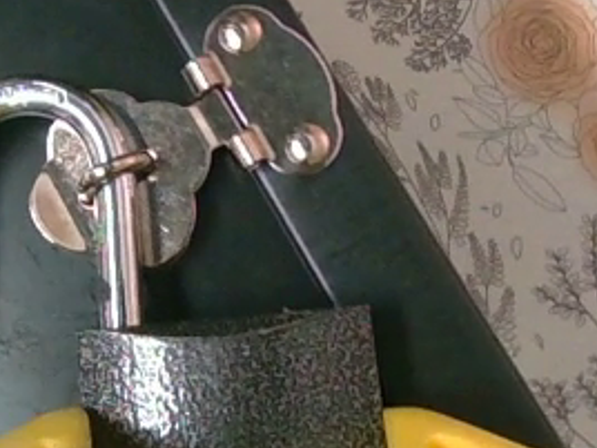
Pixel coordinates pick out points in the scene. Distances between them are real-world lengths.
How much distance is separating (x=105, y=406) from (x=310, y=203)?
3.5 cm

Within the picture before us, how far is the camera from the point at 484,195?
0.947 ft

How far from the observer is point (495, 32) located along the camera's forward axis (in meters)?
0.297

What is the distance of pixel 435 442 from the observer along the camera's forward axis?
0.087 metres

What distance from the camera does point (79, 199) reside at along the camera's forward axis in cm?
10.3

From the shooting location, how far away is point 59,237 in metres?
0.105

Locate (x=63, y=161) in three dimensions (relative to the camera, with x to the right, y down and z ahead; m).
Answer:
(-0.029, -0.008, 0.104)

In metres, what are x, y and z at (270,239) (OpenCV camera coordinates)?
(-0.003, 0.002, 0.106)

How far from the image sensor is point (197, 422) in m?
0.082

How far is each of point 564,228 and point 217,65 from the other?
0.207 meters

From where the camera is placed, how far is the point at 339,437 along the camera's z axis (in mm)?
84

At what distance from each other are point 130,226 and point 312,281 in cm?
2.3

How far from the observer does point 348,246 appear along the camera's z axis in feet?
0.344

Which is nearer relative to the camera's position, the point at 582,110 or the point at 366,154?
the point at 366,154

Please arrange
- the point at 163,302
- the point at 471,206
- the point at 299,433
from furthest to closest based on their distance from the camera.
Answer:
1. the point at 471,206
2. the point at 163,302
3. the point at 299,433

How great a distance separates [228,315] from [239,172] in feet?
0.056

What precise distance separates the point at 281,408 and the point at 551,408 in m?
0.217

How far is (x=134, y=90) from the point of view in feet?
0.353

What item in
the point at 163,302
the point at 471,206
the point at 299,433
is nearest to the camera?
the point at 299,433

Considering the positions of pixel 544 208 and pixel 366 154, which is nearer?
pixel 366 154

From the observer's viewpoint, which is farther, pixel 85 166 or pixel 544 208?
pixel 544 208

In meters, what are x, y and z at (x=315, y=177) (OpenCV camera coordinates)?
(0.002, -0.006, 0.106)
